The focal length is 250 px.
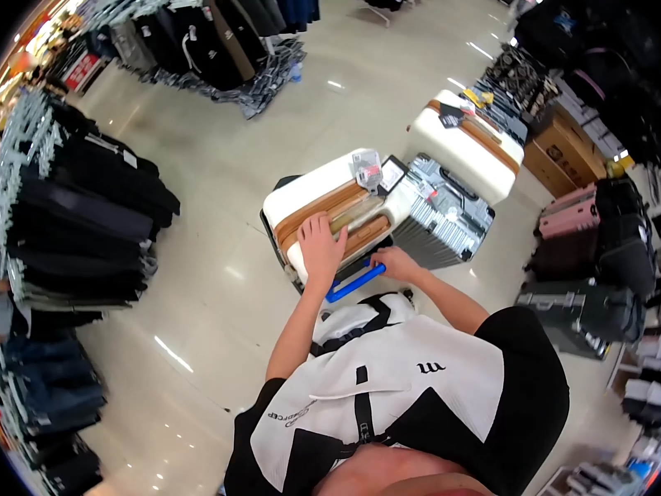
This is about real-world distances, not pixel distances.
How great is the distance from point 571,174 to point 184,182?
11.070 ft

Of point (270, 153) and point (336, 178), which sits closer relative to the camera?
point (336, 178)

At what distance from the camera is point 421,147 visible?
979mm

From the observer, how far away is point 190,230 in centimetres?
175.4

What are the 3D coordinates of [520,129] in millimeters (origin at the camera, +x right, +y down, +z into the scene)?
(1067, -687, 1022)

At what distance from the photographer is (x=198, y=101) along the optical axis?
1828mm

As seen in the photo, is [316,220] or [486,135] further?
[486,135]

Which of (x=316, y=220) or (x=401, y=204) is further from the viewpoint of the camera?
(x=401, y=204)

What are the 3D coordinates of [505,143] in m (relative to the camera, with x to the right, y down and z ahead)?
(0.763, -0.466, 0.848)

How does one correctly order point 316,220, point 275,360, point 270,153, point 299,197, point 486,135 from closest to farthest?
point 275,360 → point 316,220 → point 299,197 → point 486,135 → point 270,153

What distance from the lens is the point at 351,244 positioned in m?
0.60

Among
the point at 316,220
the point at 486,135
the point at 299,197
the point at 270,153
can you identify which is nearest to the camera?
the point at 316,220

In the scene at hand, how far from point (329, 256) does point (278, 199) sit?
21.7cm

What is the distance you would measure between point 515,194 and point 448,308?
205.9 cm

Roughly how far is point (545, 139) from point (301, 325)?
88.27 inches

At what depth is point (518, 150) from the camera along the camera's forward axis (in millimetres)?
860

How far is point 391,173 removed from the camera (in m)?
0.58

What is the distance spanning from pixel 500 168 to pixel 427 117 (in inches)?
14.67

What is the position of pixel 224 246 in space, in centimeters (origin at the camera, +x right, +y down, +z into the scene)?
(-73.9, -1.4, 167.2)

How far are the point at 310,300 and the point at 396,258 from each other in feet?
0.89

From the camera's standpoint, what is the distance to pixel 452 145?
876 millimetres

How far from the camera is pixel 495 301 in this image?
1.65m

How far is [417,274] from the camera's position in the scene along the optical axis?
0.58 meters
